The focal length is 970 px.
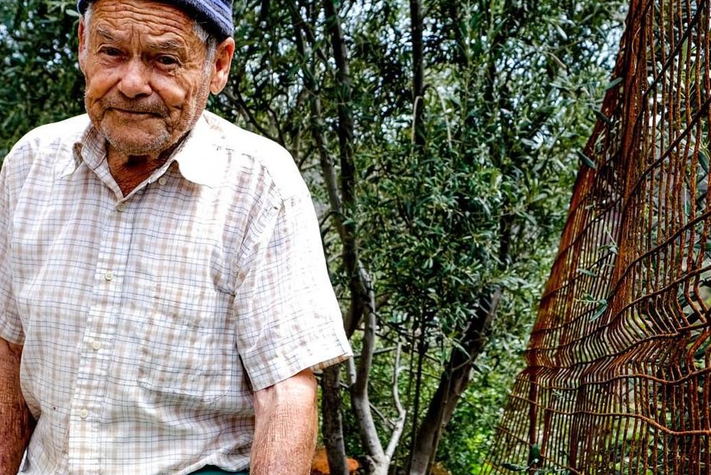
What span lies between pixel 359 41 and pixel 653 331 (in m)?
3.26

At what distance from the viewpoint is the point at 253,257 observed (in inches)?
98.1

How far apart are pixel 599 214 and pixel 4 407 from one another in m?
1.75

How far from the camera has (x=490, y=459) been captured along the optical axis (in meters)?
4.24

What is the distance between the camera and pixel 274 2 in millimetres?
4575

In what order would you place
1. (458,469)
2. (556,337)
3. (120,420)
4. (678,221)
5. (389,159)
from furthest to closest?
1. (458,469)
2. (389,159)
3. (556,337)
4. (120,420)
5. (678,221)

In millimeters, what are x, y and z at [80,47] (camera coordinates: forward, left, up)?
(2643, 724, 501)

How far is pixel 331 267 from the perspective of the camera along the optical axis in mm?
5266

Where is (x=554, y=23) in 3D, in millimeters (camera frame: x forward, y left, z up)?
(4531, -936, 1001)

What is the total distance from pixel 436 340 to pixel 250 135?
7.89 feet

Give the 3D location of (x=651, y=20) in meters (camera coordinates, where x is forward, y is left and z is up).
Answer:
(2.14, -0.66, 0.48)

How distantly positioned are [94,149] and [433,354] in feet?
8.23

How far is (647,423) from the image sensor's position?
1868 mm

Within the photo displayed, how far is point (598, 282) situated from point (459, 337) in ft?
6.63

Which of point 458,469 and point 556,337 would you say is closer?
point 556,337

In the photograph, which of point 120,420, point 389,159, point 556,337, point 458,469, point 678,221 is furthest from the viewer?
point 458,469

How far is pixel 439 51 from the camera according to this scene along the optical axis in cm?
490

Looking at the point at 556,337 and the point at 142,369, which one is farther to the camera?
the point at 556,337

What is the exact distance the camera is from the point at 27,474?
268 centimetres

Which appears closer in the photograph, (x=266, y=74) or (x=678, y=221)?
(x=678, y=221)

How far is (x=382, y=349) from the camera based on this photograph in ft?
19.3

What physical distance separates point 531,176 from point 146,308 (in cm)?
253

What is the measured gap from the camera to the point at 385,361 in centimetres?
592
